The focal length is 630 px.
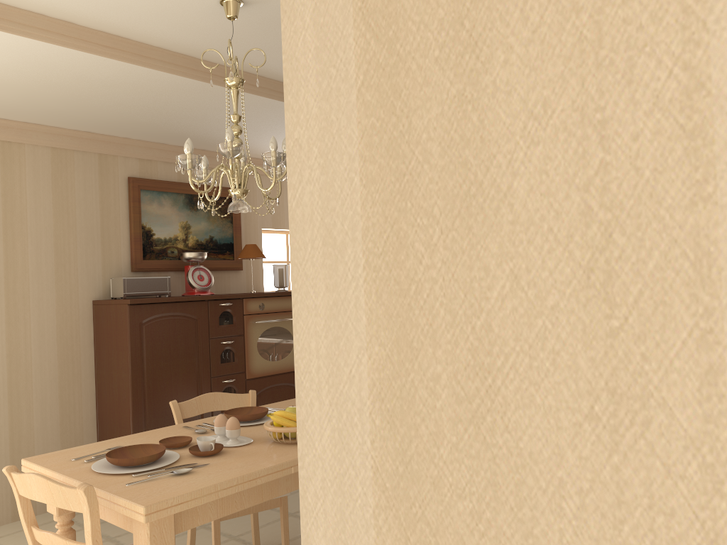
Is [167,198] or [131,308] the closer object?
[131,308]

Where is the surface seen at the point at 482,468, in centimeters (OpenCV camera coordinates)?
(5, 8, 26)

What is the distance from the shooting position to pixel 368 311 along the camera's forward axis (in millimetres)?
297

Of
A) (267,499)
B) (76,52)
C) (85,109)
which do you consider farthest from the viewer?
(85,109)

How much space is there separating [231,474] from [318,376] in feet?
6.28

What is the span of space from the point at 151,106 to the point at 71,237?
44.6 inches

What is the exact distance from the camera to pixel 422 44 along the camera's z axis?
0.90 feet

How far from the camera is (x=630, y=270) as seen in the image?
0.22 m

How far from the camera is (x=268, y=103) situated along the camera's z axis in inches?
150

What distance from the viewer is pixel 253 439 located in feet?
8.36

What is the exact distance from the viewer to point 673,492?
0.21m

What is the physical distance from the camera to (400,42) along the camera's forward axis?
0.93 ft

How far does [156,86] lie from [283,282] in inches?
80.1

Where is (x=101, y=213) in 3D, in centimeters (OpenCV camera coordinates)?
(-183, -41, 439)

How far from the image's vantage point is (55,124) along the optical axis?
161 inches

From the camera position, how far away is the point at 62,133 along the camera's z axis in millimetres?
4193

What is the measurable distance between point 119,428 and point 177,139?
2.07 m

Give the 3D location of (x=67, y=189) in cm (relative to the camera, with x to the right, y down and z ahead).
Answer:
(-199, -56, 423)

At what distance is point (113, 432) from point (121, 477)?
225 cm

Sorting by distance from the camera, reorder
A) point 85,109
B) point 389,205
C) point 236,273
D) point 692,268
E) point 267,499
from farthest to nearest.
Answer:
1. point 236,273
2. point 85,109
3. point 267,499
4. point 389,205
5. point 692,268

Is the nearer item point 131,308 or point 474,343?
point 474,343

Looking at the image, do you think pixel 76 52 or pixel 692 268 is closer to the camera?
pixel 692 268

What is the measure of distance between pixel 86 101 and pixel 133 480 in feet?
7.98
